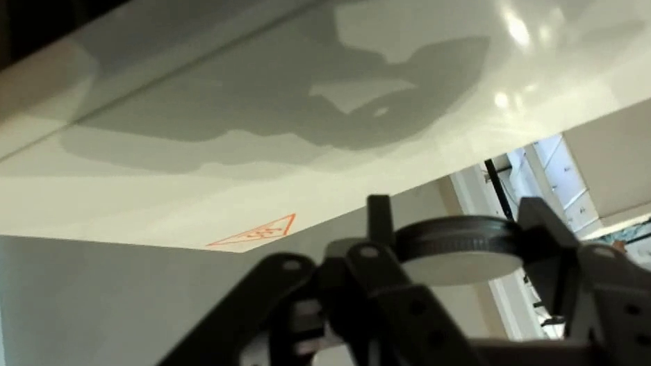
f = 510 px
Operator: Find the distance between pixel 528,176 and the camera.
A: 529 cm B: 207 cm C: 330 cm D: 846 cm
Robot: C
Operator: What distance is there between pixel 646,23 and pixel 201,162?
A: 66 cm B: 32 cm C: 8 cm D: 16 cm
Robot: D
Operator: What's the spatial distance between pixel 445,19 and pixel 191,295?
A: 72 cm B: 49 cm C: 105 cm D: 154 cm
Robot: D
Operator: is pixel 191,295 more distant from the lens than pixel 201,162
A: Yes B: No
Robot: A
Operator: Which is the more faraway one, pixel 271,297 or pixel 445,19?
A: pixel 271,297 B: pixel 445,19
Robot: B
